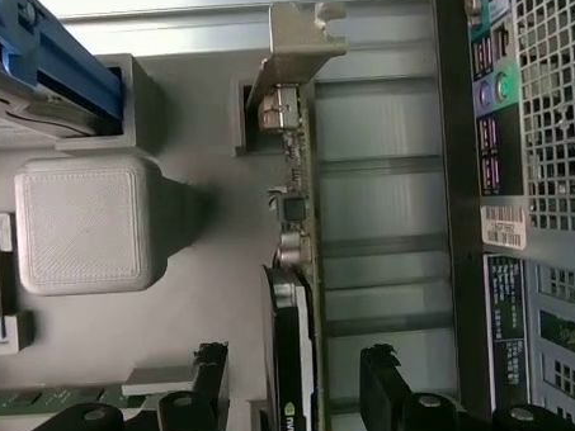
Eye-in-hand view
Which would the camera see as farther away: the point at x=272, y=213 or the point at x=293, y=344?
The point at x=272, y=213.
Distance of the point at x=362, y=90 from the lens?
0.248m.
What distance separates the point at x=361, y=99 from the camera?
0.248m.
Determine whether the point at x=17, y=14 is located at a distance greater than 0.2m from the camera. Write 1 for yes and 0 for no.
0
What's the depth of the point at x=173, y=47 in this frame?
0.244m.
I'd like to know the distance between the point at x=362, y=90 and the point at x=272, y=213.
0.076m.
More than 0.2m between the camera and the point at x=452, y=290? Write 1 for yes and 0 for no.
1
